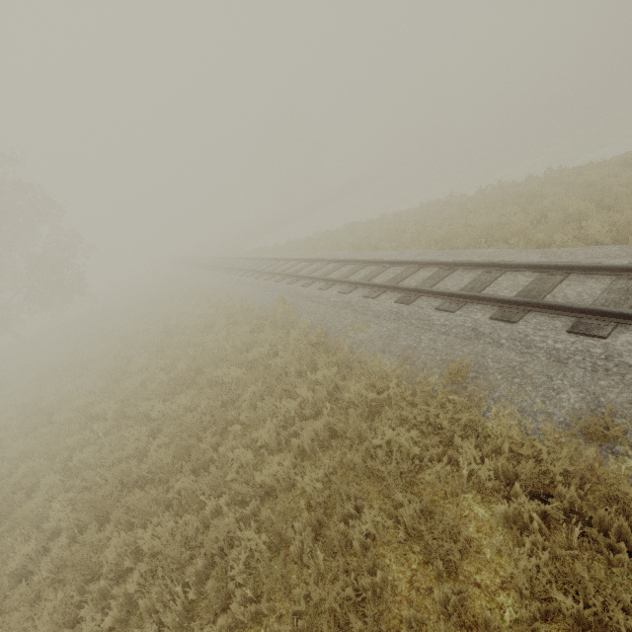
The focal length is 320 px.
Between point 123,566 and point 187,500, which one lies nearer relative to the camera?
point 123,566

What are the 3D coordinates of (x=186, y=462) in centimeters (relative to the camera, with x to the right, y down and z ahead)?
(-256, 289, 623)

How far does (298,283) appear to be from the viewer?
12.5 meters

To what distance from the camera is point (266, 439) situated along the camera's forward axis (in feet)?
17.9

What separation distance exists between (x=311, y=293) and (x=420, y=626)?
8.83 m

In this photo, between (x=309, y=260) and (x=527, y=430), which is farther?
(x=309, y=260)

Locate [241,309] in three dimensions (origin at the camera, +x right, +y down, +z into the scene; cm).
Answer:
(-286, -25, 1212)

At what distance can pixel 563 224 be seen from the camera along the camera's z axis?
9039 mm

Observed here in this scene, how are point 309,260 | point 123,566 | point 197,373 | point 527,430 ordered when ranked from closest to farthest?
point 527,430 < point 123,566 < point 197,373 < point 309,260

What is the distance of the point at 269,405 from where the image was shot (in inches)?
242

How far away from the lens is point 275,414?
22.0ft

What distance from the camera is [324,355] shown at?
23.7 feet

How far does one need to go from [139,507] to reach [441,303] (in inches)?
272

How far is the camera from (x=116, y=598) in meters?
4.30

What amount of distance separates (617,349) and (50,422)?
14.7m

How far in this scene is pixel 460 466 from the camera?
388 centimetres

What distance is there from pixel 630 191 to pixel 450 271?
23.2ft

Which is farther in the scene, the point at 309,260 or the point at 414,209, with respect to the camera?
the point at 414,209

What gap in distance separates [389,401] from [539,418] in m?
2.38

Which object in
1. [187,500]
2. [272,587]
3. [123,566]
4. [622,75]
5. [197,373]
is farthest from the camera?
[622,75]
